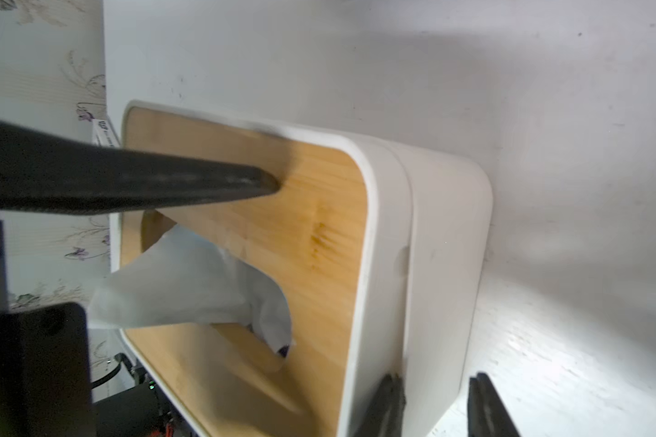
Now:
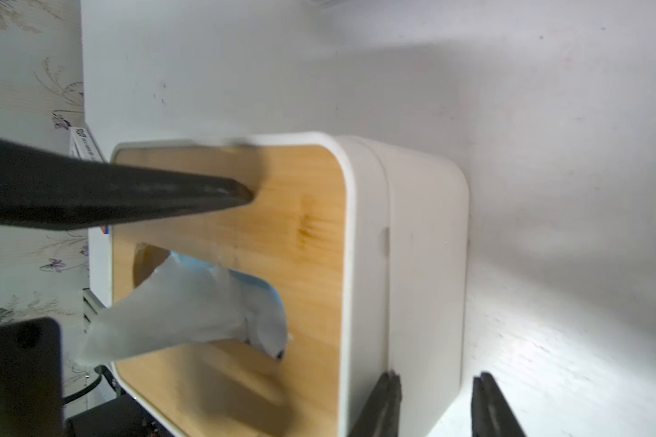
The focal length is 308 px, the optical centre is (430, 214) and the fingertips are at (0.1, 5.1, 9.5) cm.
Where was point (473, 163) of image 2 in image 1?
[499, 168]
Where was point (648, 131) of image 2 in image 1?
out of view
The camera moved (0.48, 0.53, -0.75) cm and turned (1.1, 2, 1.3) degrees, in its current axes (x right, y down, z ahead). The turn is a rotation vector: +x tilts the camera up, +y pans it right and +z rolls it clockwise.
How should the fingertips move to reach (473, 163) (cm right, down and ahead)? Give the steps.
In image 1: (499, 168)
Lens distortion: small
Without the rotation = (499, 168) rotated by (-1.1, -2, -1.3) degrees = (487, 173)
Shift in x = 487 − 473 = 14 px
Pixels from centre = 487 − 430 = 57 px
Depth = (focal length × move right − pixels from centre × move ahead) / shift = (308 × 0.48 − 57 × (-0.75)) / 14 = (147.84 − (-42.75)) / 14 = 190.59 / 14 = 13.6 cm
Right of the camera ≈ 1.9 cm
Down from the camera ≈ -2.1 cm
Offset = (right, down, depth) − fingertips = (1.9, -2.1, 13.6) − (0.1, 5.1, 9.5) = (1.8, -7.2, 4.1) cm
Would closing now pinch that exact spot? no
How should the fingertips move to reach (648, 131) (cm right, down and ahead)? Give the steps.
In image 1: out of view, so can't triangulate
Depth ≈ 11.0 cm
Right of the camera ≈ 7.8 cm
Down from the camera ≈ -2.8 cm
Offset = (right, down, depth) − fingertips = (7.8, -2.8, 11.0) − (0.1, 5.1, 9.5) = (7.7, -7.9, 1.5) cm
Would closing now pinch that exact spot? no
